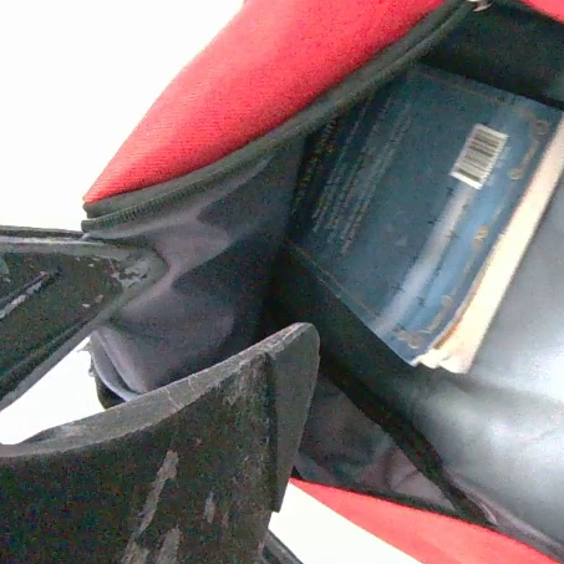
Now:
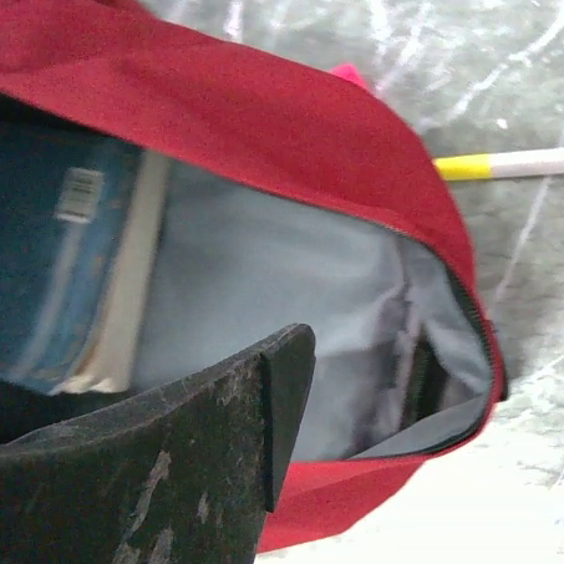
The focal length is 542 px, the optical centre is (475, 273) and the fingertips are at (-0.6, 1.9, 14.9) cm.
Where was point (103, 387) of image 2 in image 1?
[451, 366]
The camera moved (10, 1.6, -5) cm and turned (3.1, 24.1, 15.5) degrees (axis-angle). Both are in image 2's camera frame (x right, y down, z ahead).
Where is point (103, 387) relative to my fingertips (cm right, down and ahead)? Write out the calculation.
In image 1: (451, 366)
Lens distortion: small
Corrected for the turn = (451, 366) rotated by (-3.1, -24.1, -15.5) degrees = (240, 445)
Disparity in x = 240 - 103 = 137 px
Pixels from centre = 240 - 475 = -235 px
Depth = (focal length * move right - pixels from centre * move ahead) / disparity = (542 * 10 - (-235) * (-5)) / 137 = (5420 - 1175) / 137 = 4245 / 137 = 31.0 cm
Right of the camera ~ -21.6 cm
Down from the camera ~ 6.6 cm
Offset = (right, down, depth) - fingertips = (-21.6, 6.6, 31.0) - (-0.6, 1.9, 14.9) = (-21.0, 4.7, 16.1) cm
Between the fingers? no
